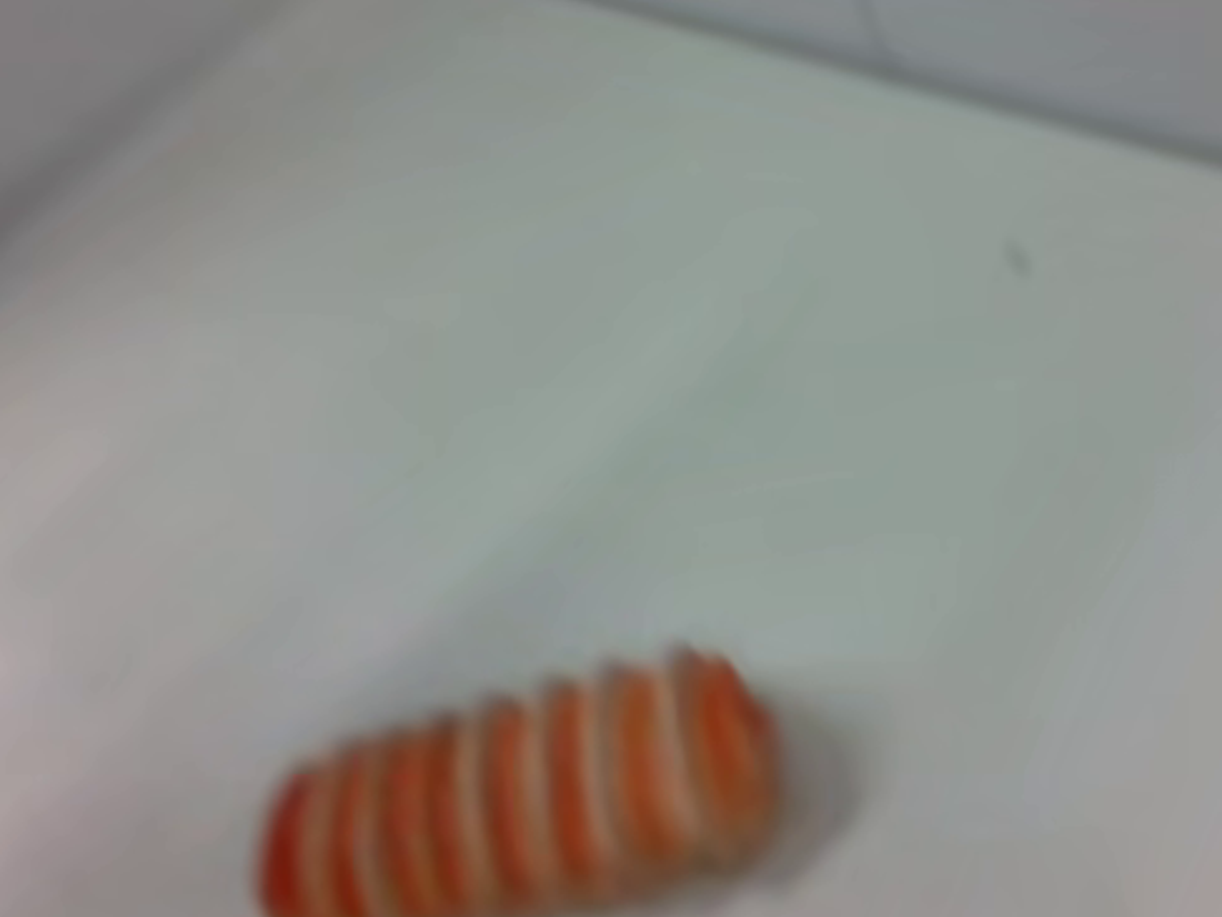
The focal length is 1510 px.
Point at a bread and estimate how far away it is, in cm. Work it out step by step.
Pixel: (519, 797)
Opposite edges: (259, 883), (781, 740)
Size in the image = sqrt((781 - 259)^2 + (883 - 740)^2) = 541 px
Real size ≈ 13.1 cm
Distance from the camera = focal length * real size / size in the image = 1510 * 13.1 / 541 = 36.6 cm
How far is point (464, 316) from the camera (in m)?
0.55
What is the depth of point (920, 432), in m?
0.43
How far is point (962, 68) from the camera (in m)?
0.51
